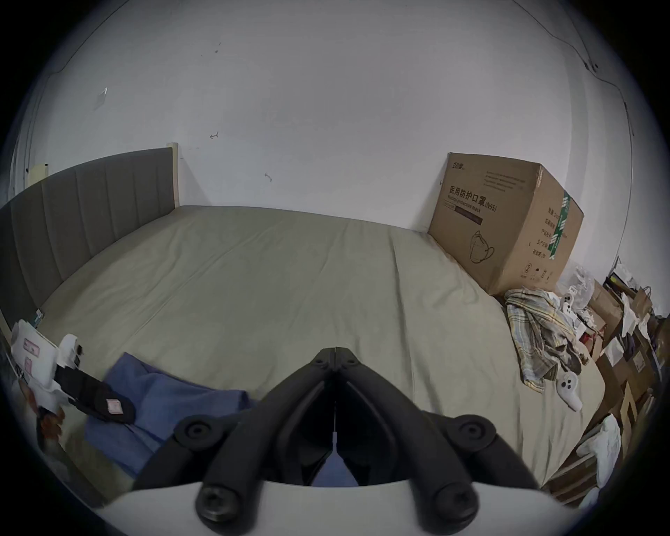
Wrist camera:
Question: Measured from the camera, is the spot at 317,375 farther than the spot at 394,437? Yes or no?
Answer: Yes.

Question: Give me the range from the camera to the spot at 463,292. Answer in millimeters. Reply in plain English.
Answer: Maybe 542 millimetres.

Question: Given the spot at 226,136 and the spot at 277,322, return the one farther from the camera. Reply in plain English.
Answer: I think the spot at 226,136.

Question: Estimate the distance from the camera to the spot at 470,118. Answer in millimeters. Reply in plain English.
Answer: Looks like 721 millimetres.

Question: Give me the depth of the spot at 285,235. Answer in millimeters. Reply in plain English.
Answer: Depth: 688 millimetres.

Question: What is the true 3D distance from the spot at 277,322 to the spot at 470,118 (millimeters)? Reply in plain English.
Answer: My estimate is 1336 millimetres.

